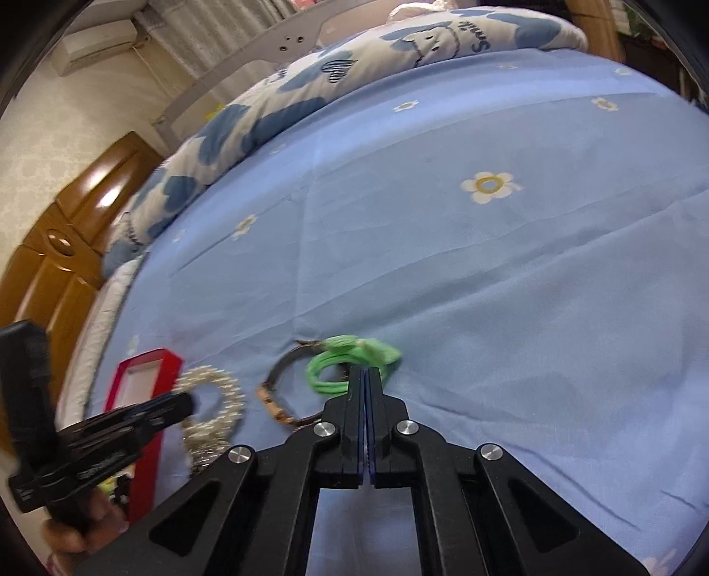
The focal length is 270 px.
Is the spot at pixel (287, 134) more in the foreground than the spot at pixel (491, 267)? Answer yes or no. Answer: No.
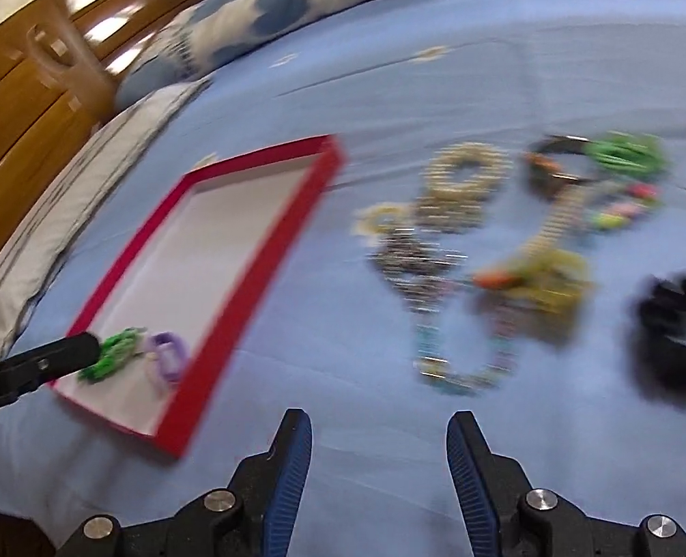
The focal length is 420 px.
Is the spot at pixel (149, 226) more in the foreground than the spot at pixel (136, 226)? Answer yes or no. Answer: Yes.
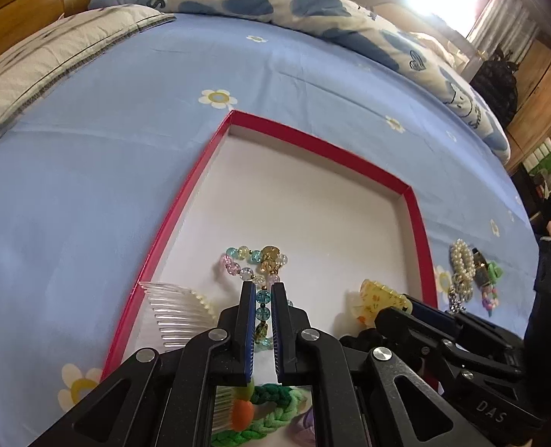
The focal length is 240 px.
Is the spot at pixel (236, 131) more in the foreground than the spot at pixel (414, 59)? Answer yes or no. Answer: Yes.
